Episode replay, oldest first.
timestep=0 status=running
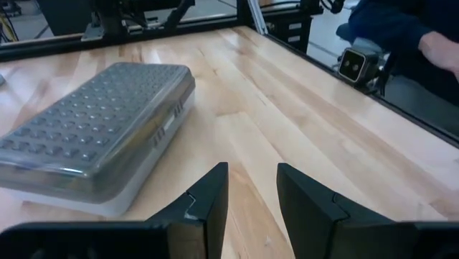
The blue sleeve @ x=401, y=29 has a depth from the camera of 58 centimetres.
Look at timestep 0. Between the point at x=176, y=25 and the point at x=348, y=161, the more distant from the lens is the point at x=176, y=25.
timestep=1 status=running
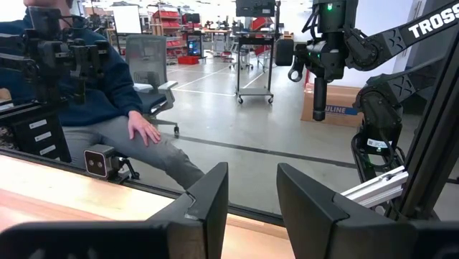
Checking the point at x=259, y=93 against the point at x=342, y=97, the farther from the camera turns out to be the point at x=259, y=93.
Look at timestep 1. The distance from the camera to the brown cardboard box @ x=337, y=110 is 237 centimetres.
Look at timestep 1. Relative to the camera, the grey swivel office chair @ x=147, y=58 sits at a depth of 180 centimetres.
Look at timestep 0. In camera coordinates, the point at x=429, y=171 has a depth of 22 centimetres.
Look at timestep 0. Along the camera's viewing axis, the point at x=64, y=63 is 46 centimetres out.
